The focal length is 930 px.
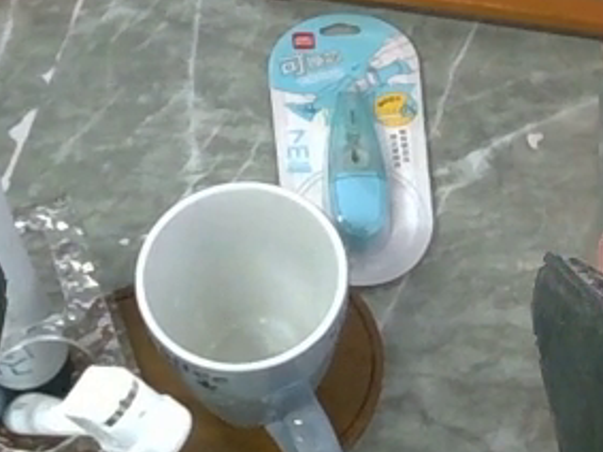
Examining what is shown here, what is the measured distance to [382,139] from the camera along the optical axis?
464 millimetres

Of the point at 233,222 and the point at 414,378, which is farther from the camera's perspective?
the point at 414,378

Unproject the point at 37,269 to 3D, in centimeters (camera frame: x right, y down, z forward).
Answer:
(-8.8, 1.4, 30.8)

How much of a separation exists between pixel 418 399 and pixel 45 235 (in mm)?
174

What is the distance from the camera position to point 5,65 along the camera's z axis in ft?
1.646

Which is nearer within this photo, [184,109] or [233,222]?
[233,222]

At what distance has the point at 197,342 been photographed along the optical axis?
337 mm

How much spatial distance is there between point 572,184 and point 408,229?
0.087 metres

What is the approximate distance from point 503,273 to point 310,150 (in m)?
0.113

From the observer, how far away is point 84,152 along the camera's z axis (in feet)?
1.538

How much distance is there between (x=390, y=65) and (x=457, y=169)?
73 mm

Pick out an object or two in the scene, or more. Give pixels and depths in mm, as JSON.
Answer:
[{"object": "blue blister pack", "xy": [350, 128], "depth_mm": 448}, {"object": "white mug", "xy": [241, 282], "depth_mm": 346}, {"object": "small white tube", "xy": [94, 408], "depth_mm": 204}]

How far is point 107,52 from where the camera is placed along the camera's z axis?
50.5cm

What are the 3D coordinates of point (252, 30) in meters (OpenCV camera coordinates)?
(-0.028, -0.109, 0.509)

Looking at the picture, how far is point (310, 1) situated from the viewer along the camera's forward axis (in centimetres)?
51.8

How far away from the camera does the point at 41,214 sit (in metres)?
0.319

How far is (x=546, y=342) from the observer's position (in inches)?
5.64
